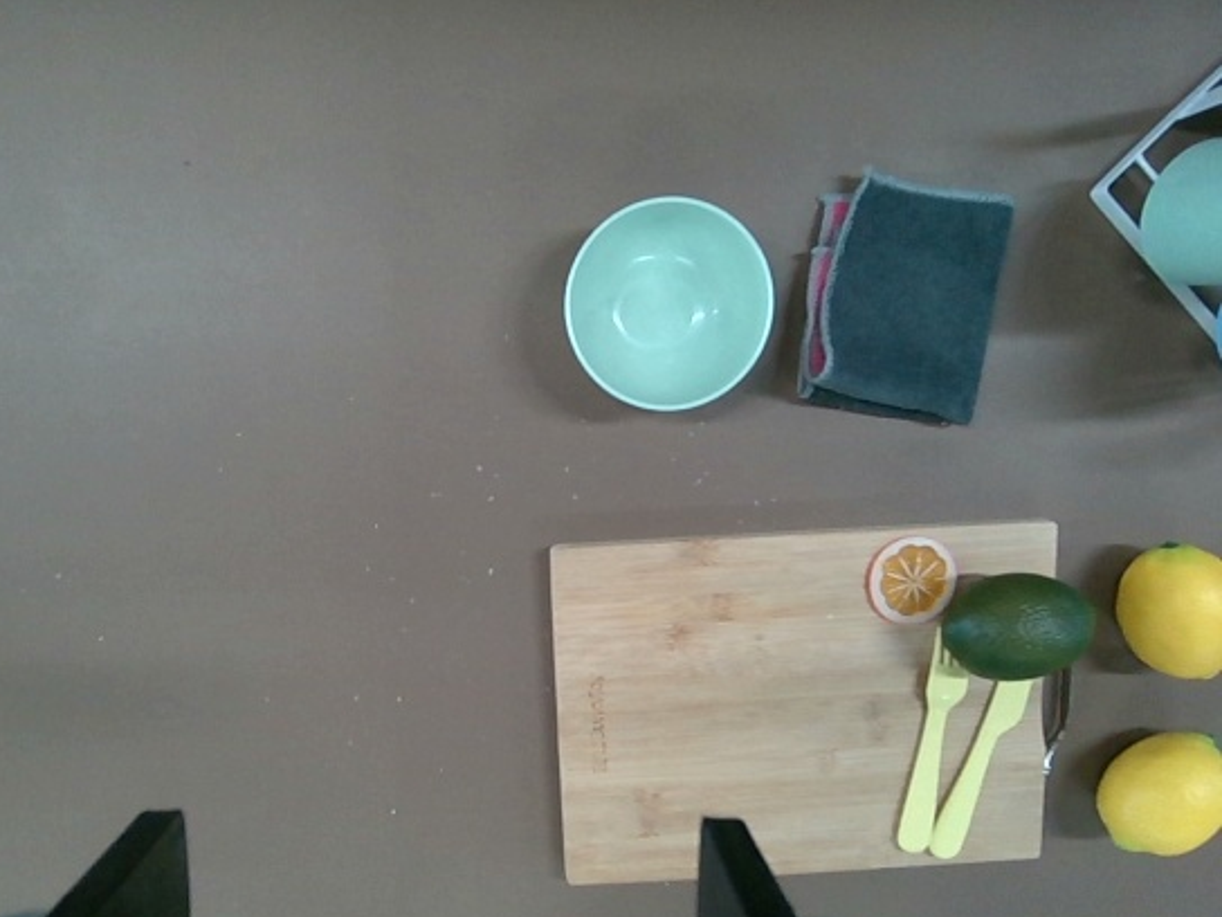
The Euclidean distance from the green bowl @ column 670, row 282 to the cutting board @ column 735, row 684 measures 262 mm.
The physical width of the green bowl @ column 670, row 282 comes out to 119 mm.
The depth of the cutting board @ column 735, row 684 is 573 mm.
